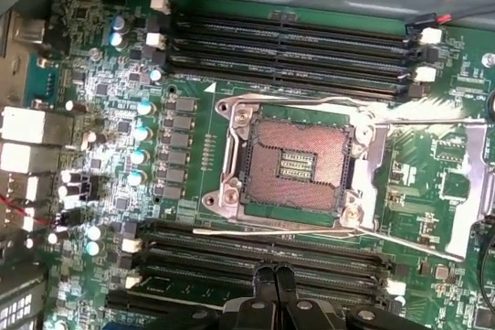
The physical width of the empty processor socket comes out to 6.0 centimetres.
